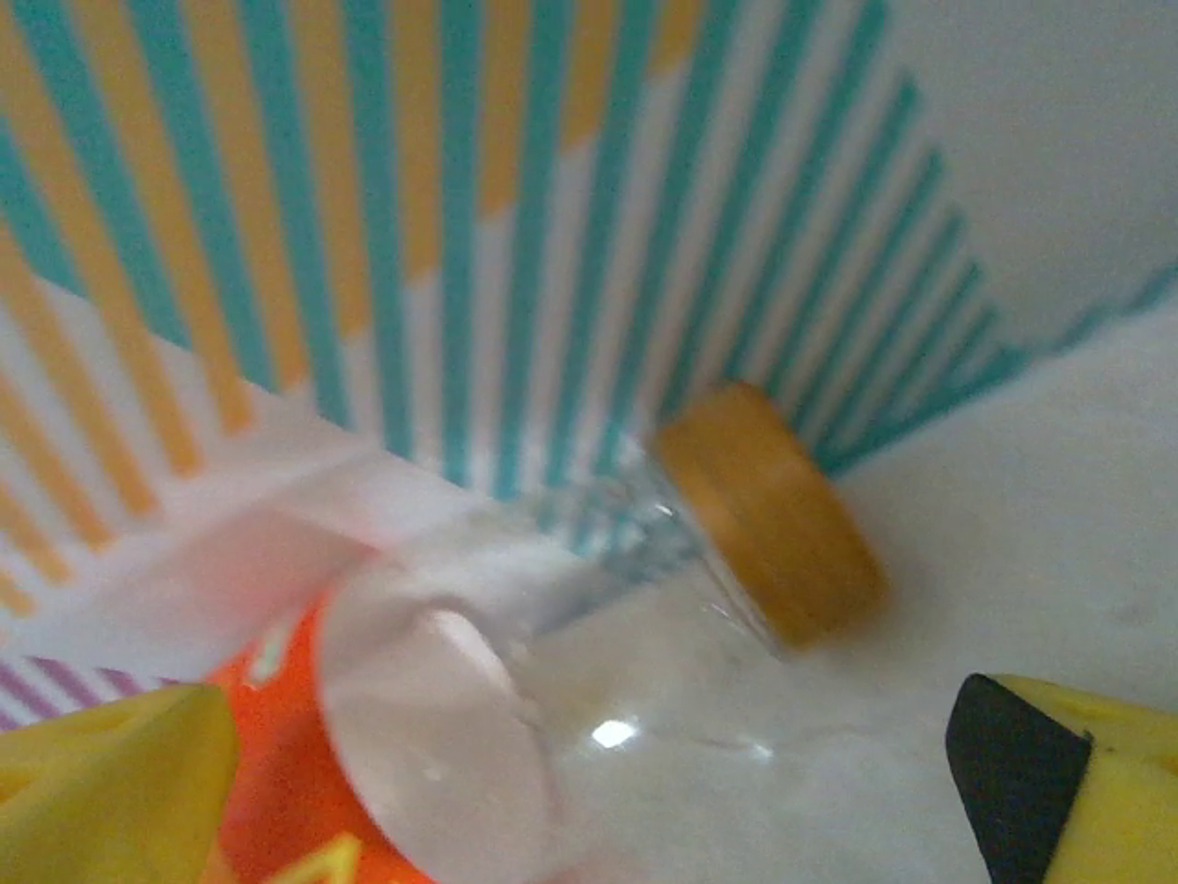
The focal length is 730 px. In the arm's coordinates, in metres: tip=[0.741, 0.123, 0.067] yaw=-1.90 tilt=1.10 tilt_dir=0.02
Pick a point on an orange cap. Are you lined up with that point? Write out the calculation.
Orange cap: pixel (773, 518)
Spot straight below the gripper: (728, 752)
Error right in the image ≈ 0.020 m
Error up in the image ≈ 0.030 m
Image right, in the arm's axes = (cos(yaw), sin(yaw)) = (cos(-1.90), sin(-1.90)) = (-0.323, -0.946)
Image up, in the arm's axes = (-sin(yaw), cos(yaw)) = (0.946, -0.323)
Move = error right × image right + error up × image up = 0.020 × (-0.323, -0.946) + 0.030 × (0.946, -0.323) = (0.022, -0.029) m
Target = tip + move = (0.741, 0.123) + (0.022, -0.029) = (0.763, 0.094) m
Distance to move = √(0.022² + (-0.029)²) = 0.036 m
Lined up (within 0.02 m)? 0.036 ≥ 0.02, so no
